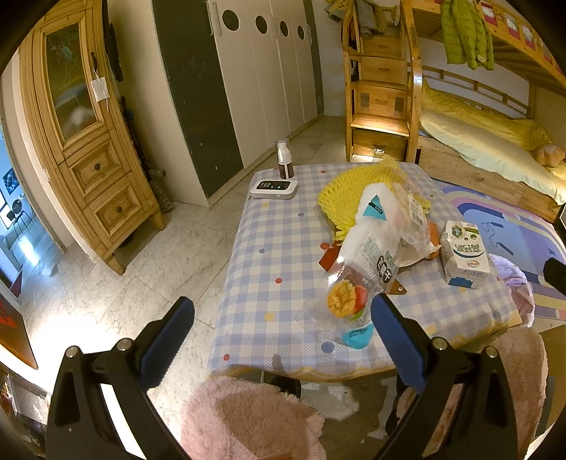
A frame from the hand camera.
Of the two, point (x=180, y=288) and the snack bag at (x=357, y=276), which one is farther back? point (x=180, y=288)
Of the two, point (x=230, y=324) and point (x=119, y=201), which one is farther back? point (x=119, y=201)
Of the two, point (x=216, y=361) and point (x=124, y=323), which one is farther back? point (x=124, y=323)
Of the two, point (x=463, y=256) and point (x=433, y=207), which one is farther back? point (x=433, y=207)
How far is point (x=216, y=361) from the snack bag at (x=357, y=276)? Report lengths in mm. 196
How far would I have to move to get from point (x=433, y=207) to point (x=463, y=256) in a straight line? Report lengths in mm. 165
